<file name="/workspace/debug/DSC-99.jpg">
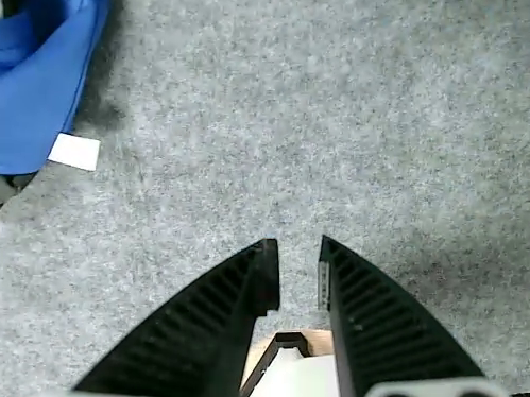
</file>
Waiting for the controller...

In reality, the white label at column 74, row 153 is 1.8 cm wide.
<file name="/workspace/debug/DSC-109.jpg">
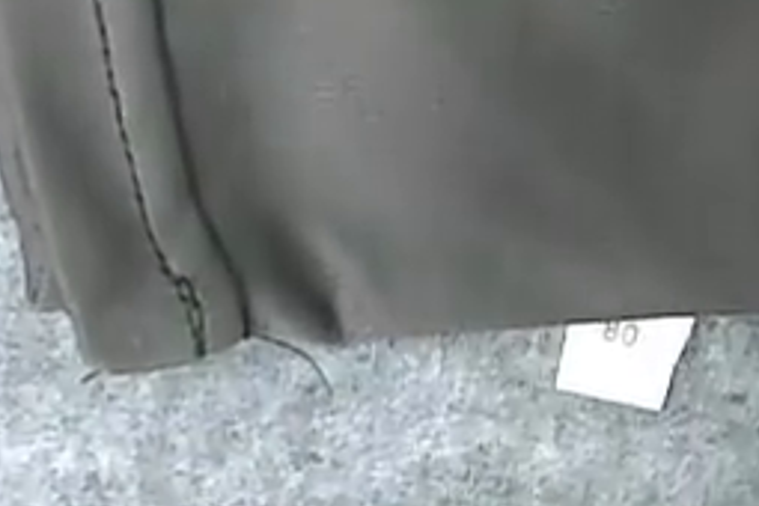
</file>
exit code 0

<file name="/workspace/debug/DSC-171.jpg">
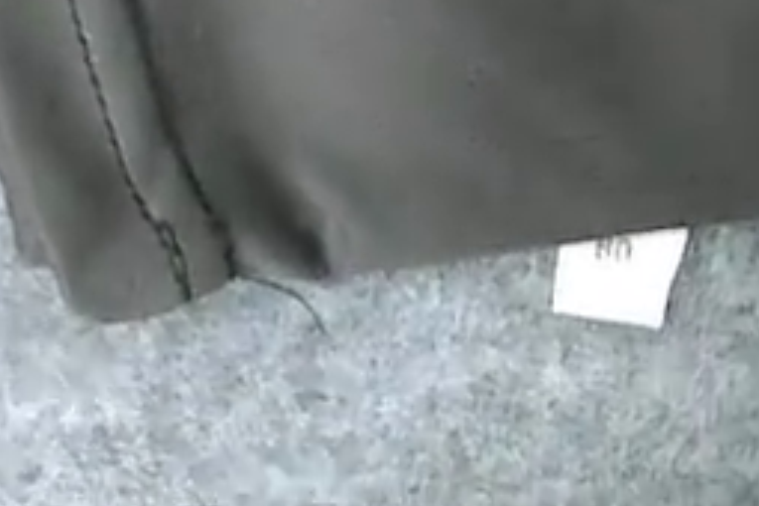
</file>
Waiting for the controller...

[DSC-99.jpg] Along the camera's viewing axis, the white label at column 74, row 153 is 20.0 cm out.
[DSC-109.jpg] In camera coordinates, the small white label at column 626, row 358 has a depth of 18.5 cm.
